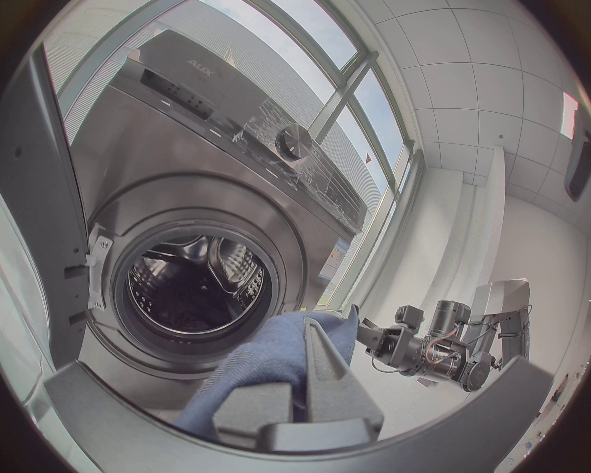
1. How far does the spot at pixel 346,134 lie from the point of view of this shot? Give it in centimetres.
125.8
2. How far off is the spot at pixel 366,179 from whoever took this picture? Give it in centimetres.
167.6
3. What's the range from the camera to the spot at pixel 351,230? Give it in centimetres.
40.0
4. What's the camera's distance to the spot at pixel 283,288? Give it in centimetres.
34.7
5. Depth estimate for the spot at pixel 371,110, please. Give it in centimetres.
131.5
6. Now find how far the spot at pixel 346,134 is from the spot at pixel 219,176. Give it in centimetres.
145.7
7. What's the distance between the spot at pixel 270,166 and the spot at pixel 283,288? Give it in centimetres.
25.3
